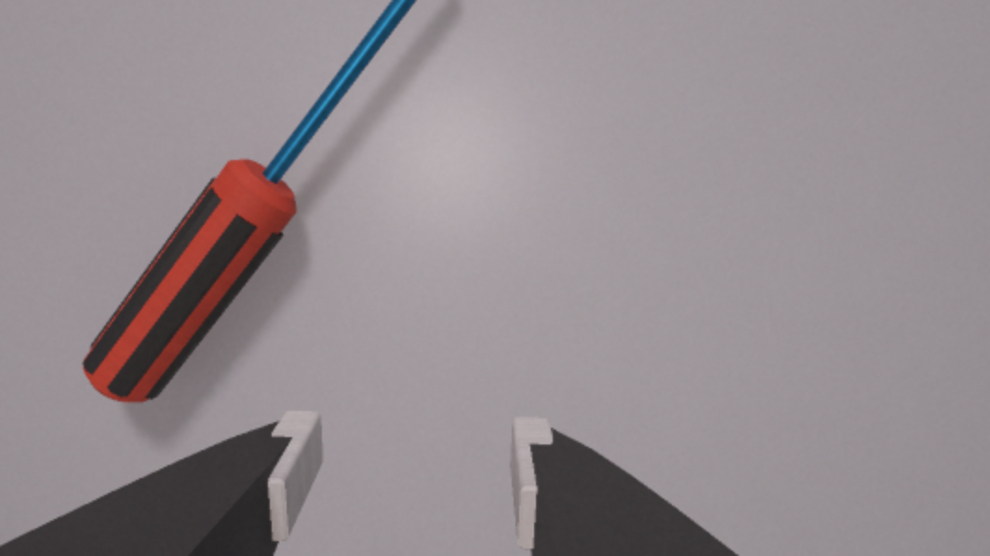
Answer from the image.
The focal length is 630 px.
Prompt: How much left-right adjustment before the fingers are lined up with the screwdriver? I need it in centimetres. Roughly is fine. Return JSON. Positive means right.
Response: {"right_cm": -5}

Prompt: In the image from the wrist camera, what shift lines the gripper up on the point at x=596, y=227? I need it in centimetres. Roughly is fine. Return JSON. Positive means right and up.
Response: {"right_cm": 5, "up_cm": 3}

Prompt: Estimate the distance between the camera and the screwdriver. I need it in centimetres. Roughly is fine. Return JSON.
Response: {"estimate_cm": 16}

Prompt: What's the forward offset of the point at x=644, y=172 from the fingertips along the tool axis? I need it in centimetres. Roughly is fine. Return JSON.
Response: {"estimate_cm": 8}

